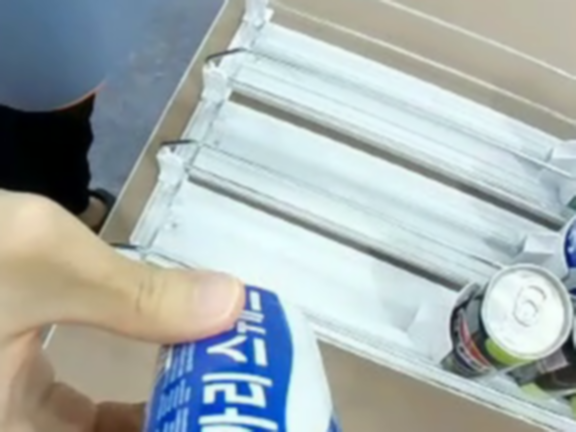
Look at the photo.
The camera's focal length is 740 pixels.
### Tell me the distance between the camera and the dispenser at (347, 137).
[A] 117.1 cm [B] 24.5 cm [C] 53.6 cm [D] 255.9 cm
[C]

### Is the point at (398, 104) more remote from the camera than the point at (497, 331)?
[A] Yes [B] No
[A]

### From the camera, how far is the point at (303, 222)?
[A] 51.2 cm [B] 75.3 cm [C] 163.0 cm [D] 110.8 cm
[A]

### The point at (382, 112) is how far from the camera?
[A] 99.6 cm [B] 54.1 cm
[B]

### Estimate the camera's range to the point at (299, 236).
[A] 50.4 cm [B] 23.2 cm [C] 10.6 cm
[A]

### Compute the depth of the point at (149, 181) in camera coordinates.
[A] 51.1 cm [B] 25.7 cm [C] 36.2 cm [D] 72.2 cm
[A]

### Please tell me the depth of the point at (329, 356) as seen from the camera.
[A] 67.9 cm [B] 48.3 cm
[B]

